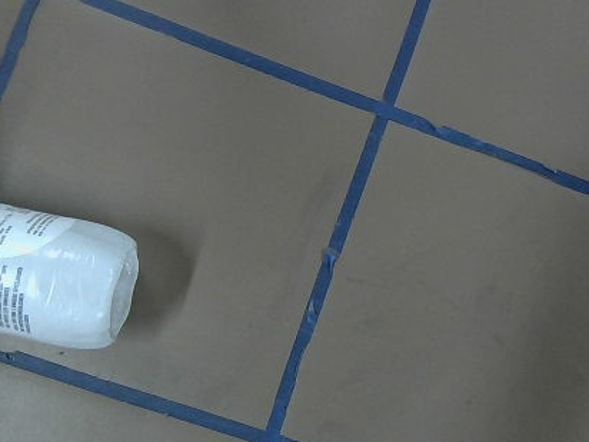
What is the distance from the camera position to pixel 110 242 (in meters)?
0.394

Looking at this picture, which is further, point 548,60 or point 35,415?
point 548,60

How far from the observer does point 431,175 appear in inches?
18.20

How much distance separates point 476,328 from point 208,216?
0.203 metres

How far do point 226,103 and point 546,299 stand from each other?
26.4 centimetres

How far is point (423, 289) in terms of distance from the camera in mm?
456

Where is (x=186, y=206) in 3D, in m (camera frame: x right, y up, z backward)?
(-0.072, 0.009, -0.456)

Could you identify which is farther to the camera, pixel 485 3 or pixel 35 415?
pixel 485 3

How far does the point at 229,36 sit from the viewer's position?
465 millimetres

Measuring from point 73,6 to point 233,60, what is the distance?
0.111 meters

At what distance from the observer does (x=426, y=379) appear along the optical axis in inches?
17.78

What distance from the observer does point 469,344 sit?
0.454 m

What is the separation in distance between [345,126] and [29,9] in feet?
0.731

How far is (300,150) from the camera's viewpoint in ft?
1.512

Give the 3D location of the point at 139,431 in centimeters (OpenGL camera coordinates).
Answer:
(-10.3, -14.0, -44.4)

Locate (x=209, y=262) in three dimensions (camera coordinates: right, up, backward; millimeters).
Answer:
(-57, -28, -454)

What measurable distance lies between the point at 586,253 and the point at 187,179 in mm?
287

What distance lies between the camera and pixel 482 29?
1.546 feet

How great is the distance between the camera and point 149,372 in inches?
17.60

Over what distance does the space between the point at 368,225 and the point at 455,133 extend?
0.091 meters
